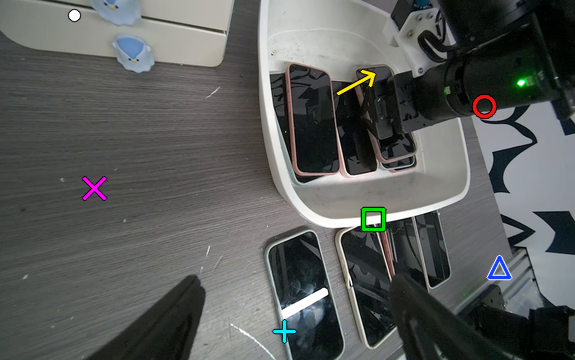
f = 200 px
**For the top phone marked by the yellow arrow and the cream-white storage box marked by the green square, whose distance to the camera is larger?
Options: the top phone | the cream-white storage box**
the top phone

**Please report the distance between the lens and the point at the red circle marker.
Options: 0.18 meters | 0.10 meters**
0.18 meters

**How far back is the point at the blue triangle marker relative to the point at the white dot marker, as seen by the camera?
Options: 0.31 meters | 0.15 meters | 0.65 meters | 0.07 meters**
0.31 meters

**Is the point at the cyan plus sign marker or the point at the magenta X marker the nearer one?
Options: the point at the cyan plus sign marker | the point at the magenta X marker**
the point at the magenta X marker

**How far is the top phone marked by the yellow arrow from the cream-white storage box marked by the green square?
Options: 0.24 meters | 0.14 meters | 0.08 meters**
0.24 meters

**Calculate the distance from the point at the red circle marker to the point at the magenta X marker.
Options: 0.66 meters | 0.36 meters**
0.36 meters

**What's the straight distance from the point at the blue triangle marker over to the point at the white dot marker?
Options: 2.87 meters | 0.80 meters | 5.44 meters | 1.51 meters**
0.80 meters

